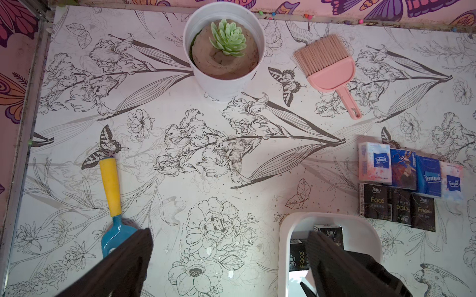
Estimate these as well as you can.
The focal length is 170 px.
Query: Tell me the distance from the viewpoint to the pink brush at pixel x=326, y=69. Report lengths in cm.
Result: The pink brush at pixel x=326, y=69 sits 38.4 cm from the camera.
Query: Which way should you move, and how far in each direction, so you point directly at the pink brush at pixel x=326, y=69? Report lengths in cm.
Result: Pointing the fingers straight at the pink brush at pixel x=326, y=69 calls for a shift of 21.8 cm to the right and 6.2 cm up.
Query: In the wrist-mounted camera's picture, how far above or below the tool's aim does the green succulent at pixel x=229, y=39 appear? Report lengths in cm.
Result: Viewed through the wrist-mounted camera, the green succulent at pixel x=229, y=39 is displaced vertically from the gripper's boresight by 10.8 cm up.
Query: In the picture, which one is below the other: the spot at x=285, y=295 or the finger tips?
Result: The spot at x=285, y=295 appears below the finger tips in the picture.
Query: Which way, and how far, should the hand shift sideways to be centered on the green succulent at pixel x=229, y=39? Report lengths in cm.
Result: For the fingers to line up with the green succulent at pixel x=229, y=39, the hand should shift 0.4 cm to the left.
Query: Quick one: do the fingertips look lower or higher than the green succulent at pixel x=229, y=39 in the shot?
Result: In the shot, the fingertips appear lower than the green succulent at pixel x=229, y=39.
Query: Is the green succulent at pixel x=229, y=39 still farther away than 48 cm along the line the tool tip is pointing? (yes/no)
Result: no
